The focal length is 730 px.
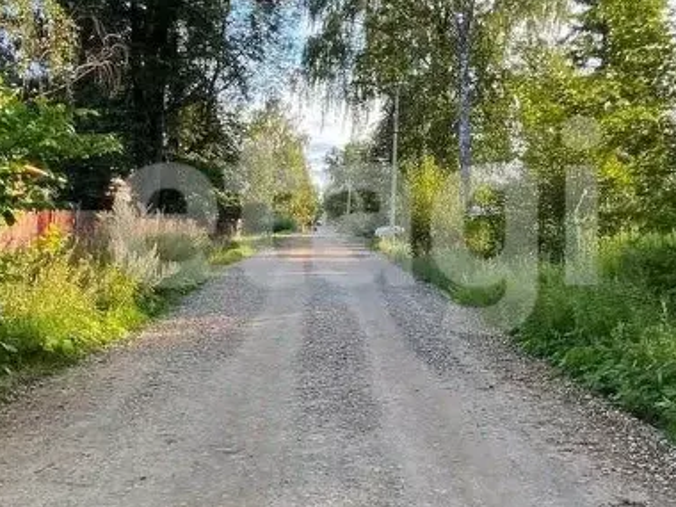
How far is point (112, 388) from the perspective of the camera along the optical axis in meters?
6.55

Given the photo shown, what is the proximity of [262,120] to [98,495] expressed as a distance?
65.8 feet

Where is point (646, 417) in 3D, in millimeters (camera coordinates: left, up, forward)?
(-2405, -1260, 5645)

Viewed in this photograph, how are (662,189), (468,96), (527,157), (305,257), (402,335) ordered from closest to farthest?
(662,189), (402,335), (527,157), (468,96), (305,257)

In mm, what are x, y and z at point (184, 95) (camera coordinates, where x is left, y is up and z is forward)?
(4128, 4322, 19781)

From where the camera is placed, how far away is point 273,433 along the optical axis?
17.1 ft

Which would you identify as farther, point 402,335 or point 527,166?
point 527,166

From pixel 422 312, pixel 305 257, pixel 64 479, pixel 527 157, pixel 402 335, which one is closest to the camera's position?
pixel 64 479

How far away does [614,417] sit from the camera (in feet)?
18.8

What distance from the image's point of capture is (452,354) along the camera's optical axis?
26.8 ft

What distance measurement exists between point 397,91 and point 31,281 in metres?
13.8

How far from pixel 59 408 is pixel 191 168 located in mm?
15751

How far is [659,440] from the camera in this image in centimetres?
512

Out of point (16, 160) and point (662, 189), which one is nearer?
point (16, 160)

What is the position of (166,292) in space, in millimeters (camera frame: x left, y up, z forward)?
(2943, -654, 12783)

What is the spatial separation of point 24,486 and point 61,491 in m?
0.26

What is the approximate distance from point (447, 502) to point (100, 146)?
3611 millimetres

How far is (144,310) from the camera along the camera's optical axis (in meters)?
10.8

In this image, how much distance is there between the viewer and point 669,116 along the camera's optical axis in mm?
7255

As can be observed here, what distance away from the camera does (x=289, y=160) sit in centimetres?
5353

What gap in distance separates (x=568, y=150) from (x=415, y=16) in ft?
27.3

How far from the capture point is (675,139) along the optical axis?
23.7 ft

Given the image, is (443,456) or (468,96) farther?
(468,96)
